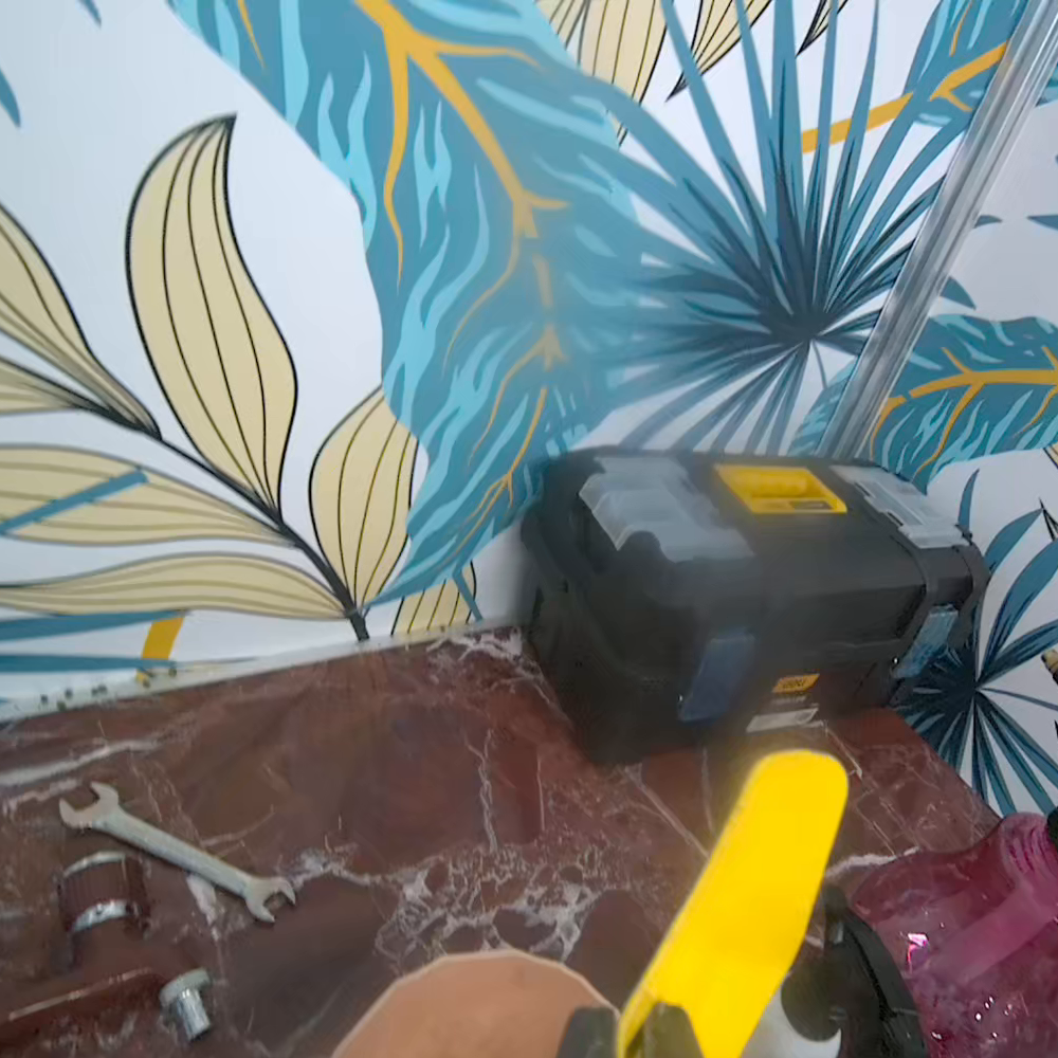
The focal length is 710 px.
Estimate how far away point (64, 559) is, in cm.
45.4
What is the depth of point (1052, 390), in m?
0.662
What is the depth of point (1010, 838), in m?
0.401
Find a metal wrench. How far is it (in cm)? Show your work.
Position in the image: (107, 817)
Edges: (90, 806), (273, 897)
Apparent size = √((273 - 90)² + (897 - 806)²) = 204 px
Actual size ≈ 12.4 cm
Depth = focal length · actual size / apparent size = 710 · 12.4 / 204 = 43.2 cm
